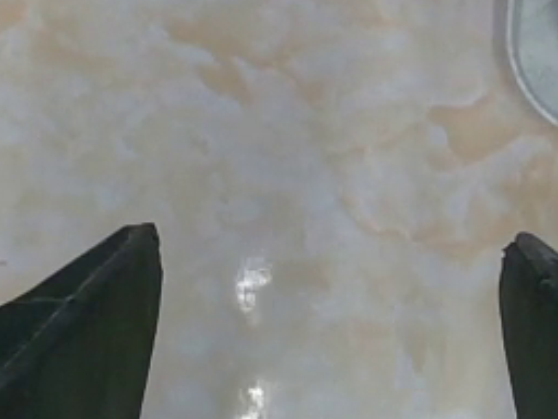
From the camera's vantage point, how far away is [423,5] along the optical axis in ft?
1.25

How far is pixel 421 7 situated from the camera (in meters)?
0.38

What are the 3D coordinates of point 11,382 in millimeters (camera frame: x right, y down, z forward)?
(-26, 17, 86)

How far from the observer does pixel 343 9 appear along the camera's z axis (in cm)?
37.9

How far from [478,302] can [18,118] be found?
0.21m

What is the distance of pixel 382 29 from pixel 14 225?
18.1cm

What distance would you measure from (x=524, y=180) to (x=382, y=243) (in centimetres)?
7.1

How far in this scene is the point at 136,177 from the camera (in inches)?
14.40

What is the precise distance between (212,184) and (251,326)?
0.204ft

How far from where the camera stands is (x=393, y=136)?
0.38 meters

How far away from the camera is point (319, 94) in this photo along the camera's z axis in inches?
14.77

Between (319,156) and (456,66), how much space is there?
0.249ft

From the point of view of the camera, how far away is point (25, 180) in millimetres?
362

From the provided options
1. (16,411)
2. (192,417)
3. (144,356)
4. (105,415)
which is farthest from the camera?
(192,417)

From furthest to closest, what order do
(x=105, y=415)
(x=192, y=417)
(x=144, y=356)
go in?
1. (x=192, y=417)
2. (x=144, y=356)
3. (x=105, y=415)

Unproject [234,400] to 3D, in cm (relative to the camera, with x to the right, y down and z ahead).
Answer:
(-1.8, 7.9, 36.2)

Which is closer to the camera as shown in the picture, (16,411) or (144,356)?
(16,411)

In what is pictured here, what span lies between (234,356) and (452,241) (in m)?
0.11

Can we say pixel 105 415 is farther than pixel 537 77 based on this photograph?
No

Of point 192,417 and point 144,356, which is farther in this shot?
point 192,417

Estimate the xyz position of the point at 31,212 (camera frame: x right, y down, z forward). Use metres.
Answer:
(-0.103, 0.001, 0.361)

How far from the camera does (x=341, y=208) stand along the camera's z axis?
37.2 centimetres

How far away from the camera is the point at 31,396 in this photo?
0.09 meters
